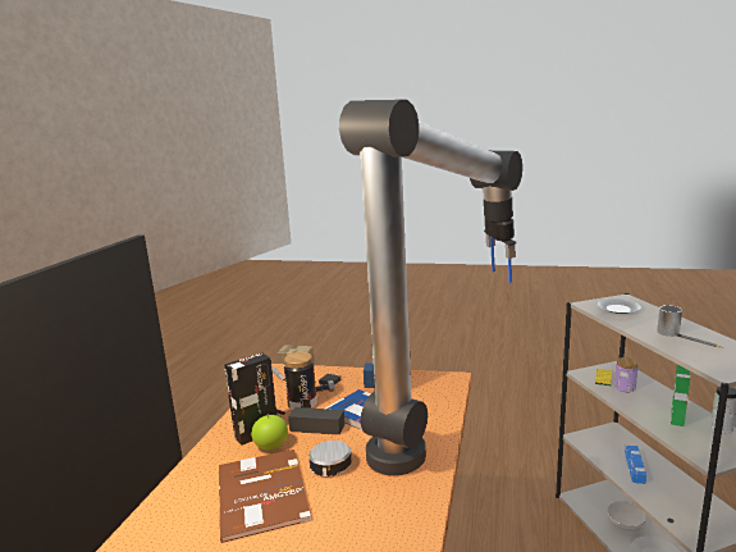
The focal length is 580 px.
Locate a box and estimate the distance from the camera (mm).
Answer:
(250, 393), 1280 mm

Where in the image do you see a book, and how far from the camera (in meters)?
(260, 496), 1.102 meters

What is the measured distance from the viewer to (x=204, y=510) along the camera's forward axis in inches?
43.09

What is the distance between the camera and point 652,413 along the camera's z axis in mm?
1844

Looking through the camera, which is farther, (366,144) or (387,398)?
(387,398)

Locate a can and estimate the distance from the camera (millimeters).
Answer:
(330, 459), 1158 millimeters

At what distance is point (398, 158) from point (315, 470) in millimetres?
633

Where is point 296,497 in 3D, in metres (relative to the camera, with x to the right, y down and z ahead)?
(-0.132, 0.413, 1.089)

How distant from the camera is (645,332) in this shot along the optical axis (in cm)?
179.3

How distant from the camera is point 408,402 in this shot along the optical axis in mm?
1137

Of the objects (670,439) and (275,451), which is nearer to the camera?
(275,451)

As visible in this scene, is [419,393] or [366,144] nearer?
[366,144]

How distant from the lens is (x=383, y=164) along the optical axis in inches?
38.92

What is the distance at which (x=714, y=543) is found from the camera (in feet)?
5.358

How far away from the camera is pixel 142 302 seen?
1.688 meters

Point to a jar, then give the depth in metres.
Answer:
(300, 381), 1.391 metres

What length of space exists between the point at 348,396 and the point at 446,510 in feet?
1.528

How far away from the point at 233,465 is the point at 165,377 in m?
0.683

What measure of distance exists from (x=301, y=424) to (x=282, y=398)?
7.17 inches

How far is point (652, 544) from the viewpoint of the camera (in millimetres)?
2009

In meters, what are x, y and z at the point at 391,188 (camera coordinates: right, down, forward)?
(0.041, -0.151, 1.003)
